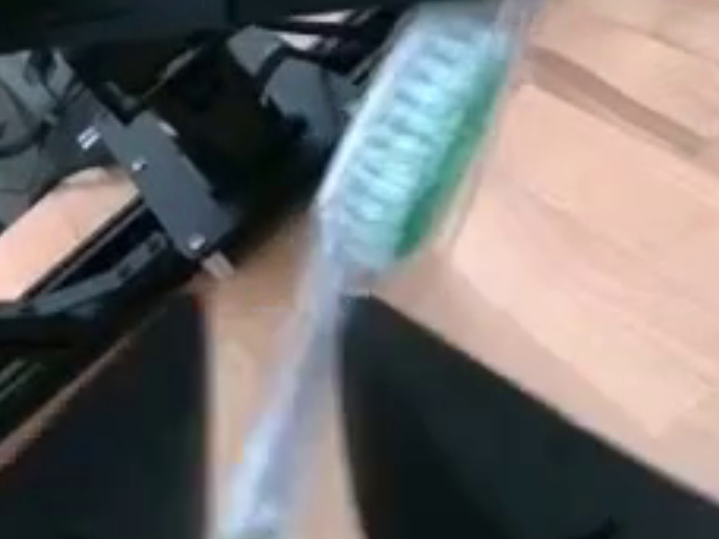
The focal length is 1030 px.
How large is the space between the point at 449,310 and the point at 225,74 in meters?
0.171

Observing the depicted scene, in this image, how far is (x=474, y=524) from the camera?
0.073 metres

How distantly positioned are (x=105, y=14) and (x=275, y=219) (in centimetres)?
40.5

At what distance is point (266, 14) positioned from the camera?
120 mm

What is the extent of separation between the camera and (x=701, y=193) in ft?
1.381

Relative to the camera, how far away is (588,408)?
1.267 feet

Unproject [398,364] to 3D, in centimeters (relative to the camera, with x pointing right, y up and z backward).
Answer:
(0.3, -0.8, -9.0)

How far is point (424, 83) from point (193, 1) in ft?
0.114

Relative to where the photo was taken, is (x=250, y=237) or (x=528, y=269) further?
(x=250, y=237)

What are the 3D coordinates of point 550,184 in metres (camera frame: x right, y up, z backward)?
(0.080, 0.038, -0.462)

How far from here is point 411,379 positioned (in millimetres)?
87

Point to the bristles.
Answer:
(398,146)

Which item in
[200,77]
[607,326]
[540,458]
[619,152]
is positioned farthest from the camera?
[200,77]

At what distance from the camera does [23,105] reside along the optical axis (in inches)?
96.68

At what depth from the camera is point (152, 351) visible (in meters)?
0.089

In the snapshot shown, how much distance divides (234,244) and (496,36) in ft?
1.422

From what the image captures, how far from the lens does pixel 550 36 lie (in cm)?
52.7

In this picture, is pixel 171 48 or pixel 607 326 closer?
pixel 607 326
